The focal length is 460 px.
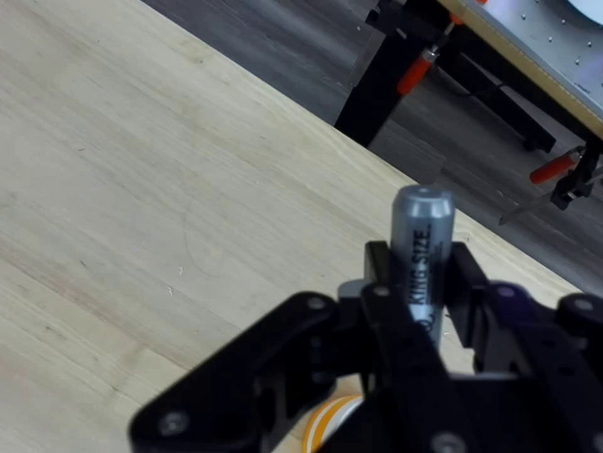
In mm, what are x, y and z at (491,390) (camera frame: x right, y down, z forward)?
(39, 33, 91)

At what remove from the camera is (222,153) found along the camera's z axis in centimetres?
38.3

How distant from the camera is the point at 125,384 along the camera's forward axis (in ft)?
1.027

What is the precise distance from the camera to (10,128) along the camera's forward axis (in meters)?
0.355

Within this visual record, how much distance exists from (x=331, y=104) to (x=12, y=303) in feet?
4.171

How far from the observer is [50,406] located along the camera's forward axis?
0.301 meters

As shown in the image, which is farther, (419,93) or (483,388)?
(419,93)

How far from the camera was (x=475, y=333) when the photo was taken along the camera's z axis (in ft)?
0.434

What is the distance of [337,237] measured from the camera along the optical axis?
1.244ft

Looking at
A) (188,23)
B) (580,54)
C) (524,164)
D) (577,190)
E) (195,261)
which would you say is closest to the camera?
(195,261)

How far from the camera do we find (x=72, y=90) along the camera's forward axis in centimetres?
37.5

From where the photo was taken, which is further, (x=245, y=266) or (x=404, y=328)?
(x=245, y=266)

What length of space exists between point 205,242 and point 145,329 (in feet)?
0.245

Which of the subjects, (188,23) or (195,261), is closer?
(195,261)

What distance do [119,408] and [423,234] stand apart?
251mm

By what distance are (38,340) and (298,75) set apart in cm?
130.3

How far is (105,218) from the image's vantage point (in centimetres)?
34.7

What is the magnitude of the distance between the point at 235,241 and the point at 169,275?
0.176ft

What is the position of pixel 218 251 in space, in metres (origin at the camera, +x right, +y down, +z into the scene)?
(-0.063, 0.019, 0.355)

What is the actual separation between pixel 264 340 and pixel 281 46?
1.523m

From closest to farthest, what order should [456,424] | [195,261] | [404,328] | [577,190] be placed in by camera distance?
[456,424], [404,328], [195,261], [577,190]

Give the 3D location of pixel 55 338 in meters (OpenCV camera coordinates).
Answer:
(-0.160, 0.074, 0.314)

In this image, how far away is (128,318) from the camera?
1.073ft
